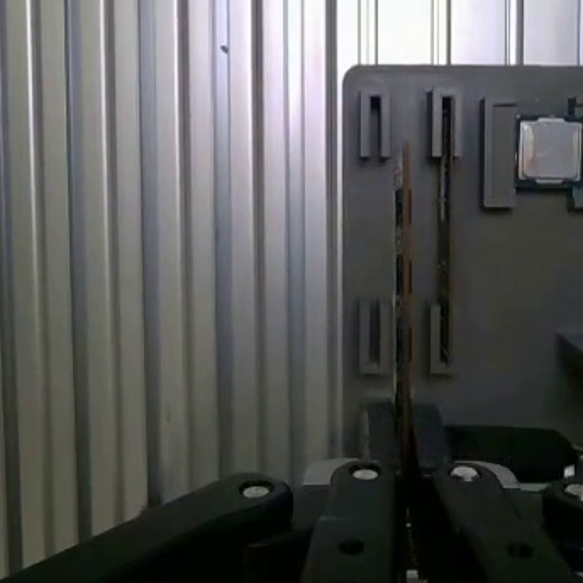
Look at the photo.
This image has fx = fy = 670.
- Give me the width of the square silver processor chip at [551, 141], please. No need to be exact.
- 3 cm
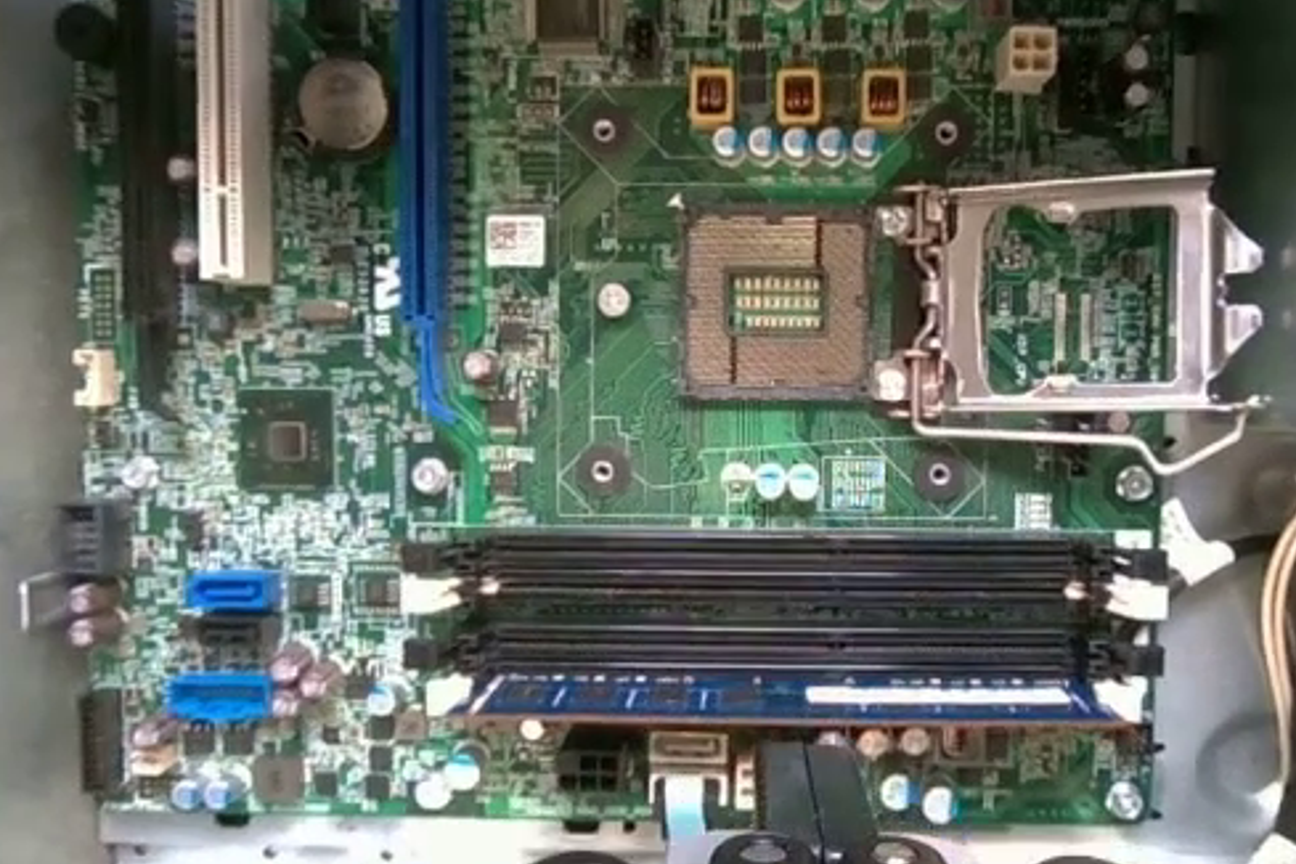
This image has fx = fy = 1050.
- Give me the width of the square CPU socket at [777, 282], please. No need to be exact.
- 4 cm
